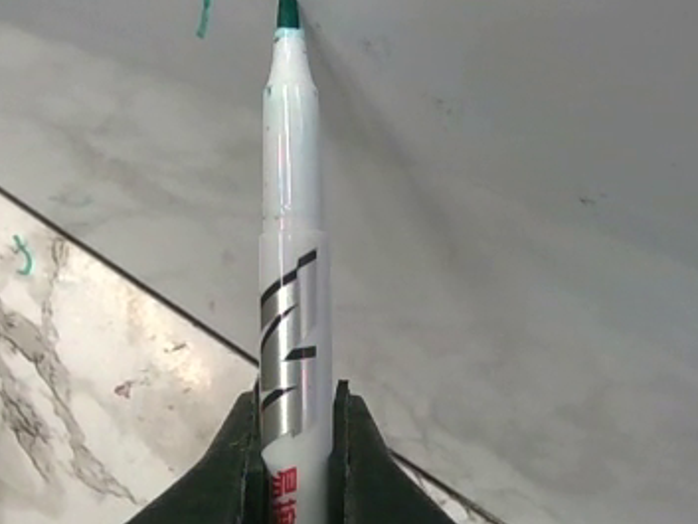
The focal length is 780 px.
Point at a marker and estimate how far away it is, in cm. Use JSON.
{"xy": [289, 406], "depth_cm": 10.5}
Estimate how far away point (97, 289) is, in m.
0.34
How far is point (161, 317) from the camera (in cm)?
33.6
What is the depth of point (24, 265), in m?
0.35
